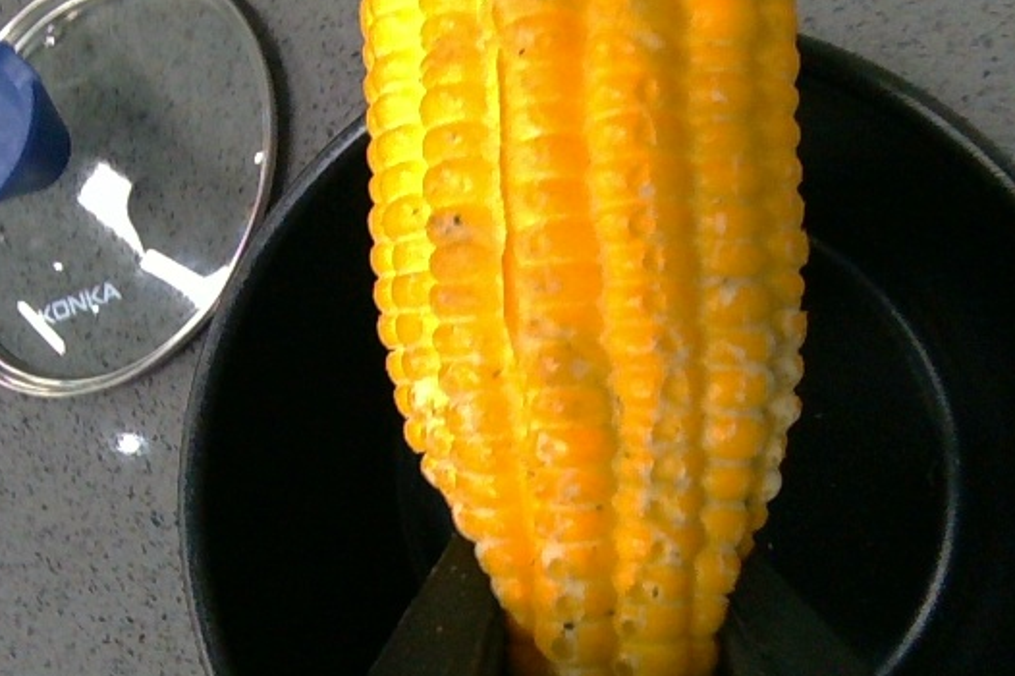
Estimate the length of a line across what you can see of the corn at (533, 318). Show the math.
Real size ≈ 4.5 cm
Opposite edges: (379, 325), (801, 308)
Apparent size = sqrt((801 - 379)^2 + (325 - 308)^2) = 422 px
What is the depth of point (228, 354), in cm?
16.1
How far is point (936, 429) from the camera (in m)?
0.186
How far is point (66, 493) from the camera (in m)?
0.285
